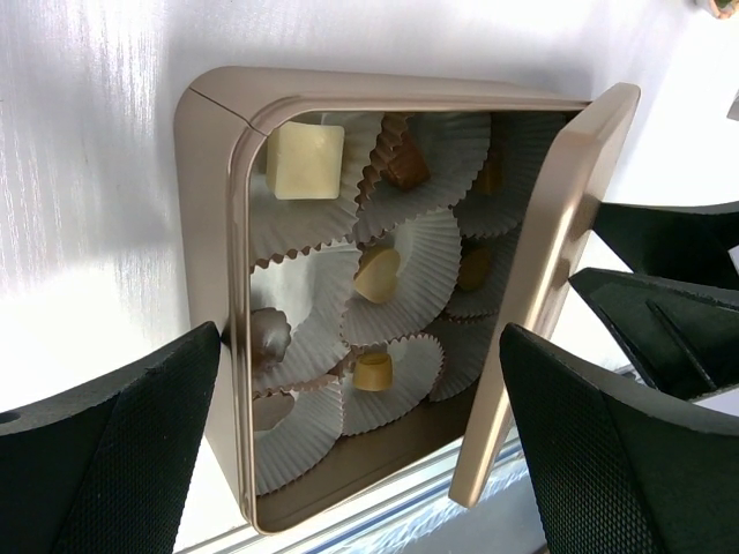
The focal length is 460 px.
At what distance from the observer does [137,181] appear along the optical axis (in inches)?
6.03

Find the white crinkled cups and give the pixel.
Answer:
(427, 248)

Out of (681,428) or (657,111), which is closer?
(681,428)

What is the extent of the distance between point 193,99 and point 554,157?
116 mm

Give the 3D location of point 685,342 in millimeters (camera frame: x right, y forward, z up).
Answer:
(149, 212, -30)

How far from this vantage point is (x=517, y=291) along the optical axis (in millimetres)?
165

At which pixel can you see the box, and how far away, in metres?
(214, 150), 0.126 metres

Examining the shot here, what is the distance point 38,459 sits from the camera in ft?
0.216

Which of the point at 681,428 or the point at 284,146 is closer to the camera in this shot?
the point at 681,428

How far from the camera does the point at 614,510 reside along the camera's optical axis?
82 mm

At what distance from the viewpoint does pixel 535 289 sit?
16.0 cm

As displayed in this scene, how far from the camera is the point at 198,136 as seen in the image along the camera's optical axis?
0.136m

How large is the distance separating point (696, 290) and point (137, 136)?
23.8cm

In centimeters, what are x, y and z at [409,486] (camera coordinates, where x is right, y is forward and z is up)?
(3.3, 39.1, -17.9)

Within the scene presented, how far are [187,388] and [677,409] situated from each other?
0.111 meters

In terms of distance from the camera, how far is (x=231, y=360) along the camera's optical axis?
0.476 ft

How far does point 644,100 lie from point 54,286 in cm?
36.8

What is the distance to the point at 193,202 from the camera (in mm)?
149

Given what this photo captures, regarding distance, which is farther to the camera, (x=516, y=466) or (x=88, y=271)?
(x=516, y=466)

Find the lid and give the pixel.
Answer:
[543,289]
